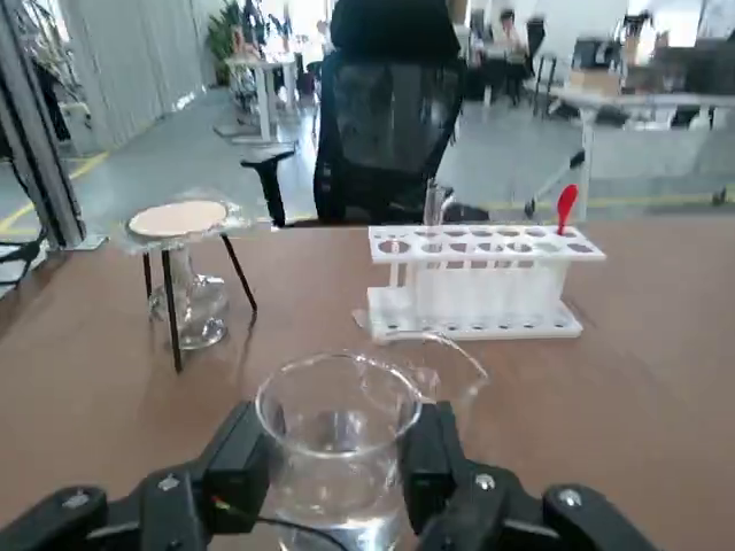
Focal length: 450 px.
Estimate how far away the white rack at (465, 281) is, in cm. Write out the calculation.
Physical size ~ 11.7 cm
Edge pixels: (486, 225), (486, 339)
Size in pixels = 339 - 225 = 114 px
Distance from the camera = focal length * physical size / size in pixels = 450 * 11.7 / 114 = 46.2 cm
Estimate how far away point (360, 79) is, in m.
1.402
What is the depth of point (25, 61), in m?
0.530
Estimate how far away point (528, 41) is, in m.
5.413
